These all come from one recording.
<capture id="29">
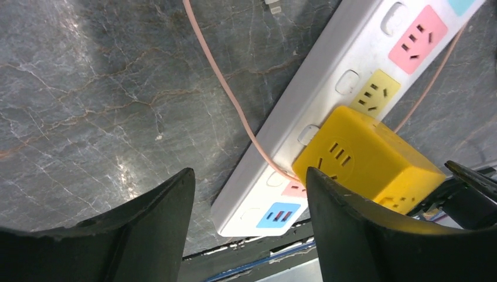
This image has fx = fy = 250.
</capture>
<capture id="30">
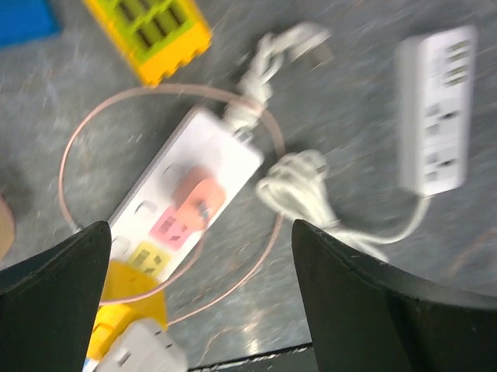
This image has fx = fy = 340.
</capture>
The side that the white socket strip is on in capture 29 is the right.
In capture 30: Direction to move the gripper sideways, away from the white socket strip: left.
